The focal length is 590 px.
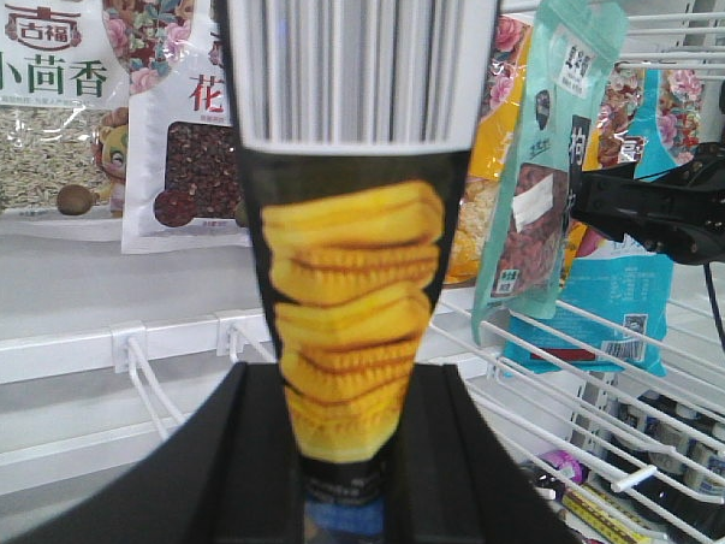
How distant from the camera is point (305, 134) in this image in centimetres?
7.0

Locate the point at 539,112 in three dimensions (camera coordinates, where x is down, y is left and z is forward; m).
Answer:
(-0.080, -0.089, 0.301)

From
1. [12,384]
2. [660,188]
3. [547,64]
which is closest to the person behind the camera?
[547,64]

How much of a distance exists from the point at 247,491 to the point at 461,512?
28 millimetres

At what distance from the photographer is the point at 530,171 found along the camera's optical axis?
12.33 inches

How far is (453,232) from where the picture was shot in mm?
81

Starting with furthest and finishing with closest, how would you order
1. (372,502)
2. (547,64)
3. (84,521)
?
(547,64), (372,502), (84,521)

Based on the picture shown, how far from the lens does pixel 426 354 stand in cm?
73.5

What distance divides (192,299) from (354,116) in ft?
1.60

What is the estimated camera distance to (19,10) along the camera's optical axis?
34.2 cm

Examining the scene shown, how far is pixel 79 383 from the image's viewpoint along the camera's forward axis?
49.6cm

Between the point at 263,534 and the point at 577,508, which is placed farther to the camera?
the point at 577,508

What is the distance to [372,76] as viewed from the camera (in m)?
0.07

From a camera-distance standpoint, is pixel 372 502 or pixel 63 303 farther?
pixel 63 303

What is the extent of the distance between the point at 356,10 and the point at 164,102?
13.39 inches

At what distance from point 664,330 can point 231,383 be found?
765mm

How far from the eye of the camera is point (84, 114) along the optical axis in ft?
1.25

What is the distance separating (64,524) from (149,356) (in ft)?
1.51

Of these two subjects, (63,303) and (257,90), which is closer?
(257,90)

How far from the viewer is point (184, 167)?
1.284 ft

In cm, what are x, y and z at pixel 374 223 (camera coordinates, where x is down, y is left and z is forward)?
(-0.6, -0.2, 7.4)

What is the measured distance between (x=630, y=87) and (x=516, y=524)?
26.62 inches

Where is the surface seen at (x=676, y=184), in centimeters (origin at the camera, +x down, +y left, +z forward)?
(-4.9, -17.6, 34.0)
